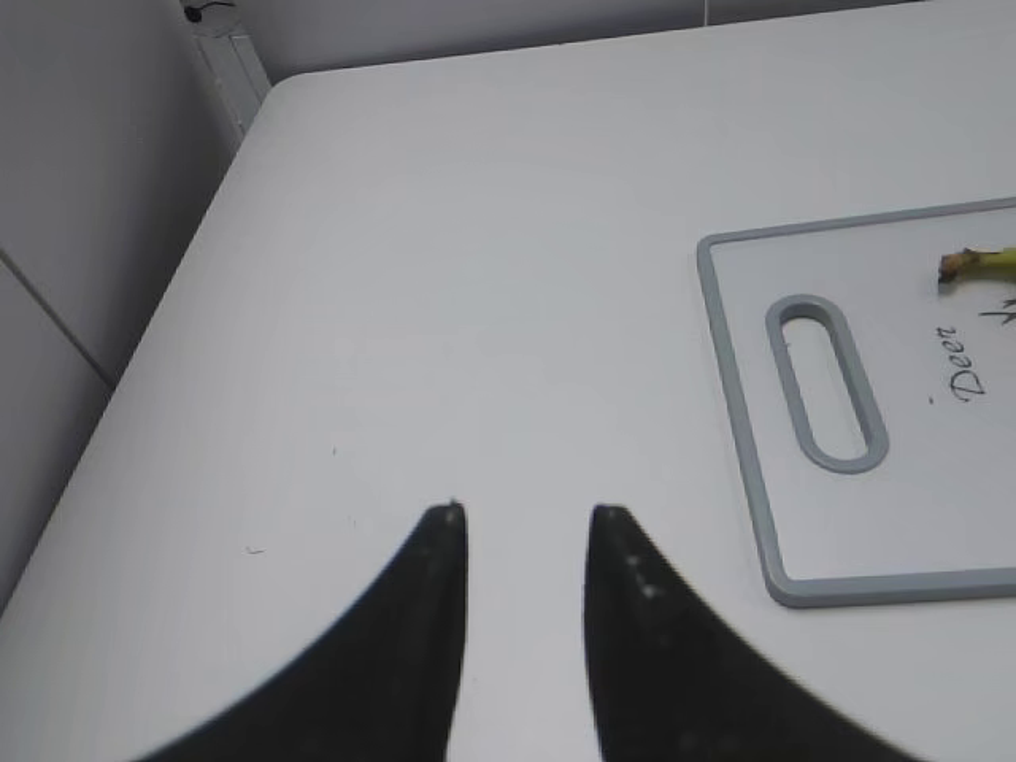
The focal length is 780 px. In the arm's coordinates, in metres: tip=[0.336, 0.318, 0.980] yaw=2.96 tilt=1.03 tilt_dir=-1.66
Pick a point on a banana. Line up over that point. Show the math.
Banana: at (969, 261)
Spot straight below the gripper: below the image
Gap right in the image ≈ 0.206 m
Gap up in the image ≈ 0.246 m
Image right, in the arm's axes = (cos(yaw), sin(yaw)) = (cos(2.96), sin(2.96)) = (-0.984, 0.181)
Image up, in the arm's axes = (-sin(yaw), cos(yaw)) = (-0.181, -0.984)
Move = gap right * image right + gap up * image up = 0.206 * (-0.984, 0.181) + 0.246 * (-0.181, -0.984) = (-0.247, -0.205) m
New position = tip + move = (0.336, 0.318) + (-0.247, -0.205) = (0.089, 0.113) m
Length of the move = sqrt((-0.247)^2 + (-0.205)^2) = 0.321 m
Lined up to begin with (within 0.02 m)? 0.321 >= 0.02, so no
